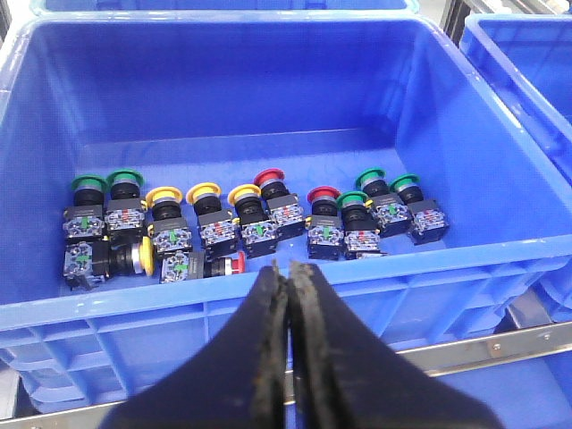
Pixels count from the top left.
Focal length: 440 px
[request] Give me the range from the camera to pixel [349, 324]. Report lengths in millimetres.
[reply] 83 mm.
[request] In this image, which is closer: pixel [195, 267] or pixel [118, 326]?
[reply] Pixel [118, 326].
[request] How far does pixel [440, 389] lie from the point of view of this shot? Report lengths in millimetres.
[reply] 62 mm.
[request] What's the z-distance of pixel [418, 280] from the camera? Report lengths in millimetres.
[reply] 298 mm.
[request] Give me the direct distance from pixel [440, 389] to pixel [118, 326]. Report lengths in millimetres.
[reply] 238 mm.
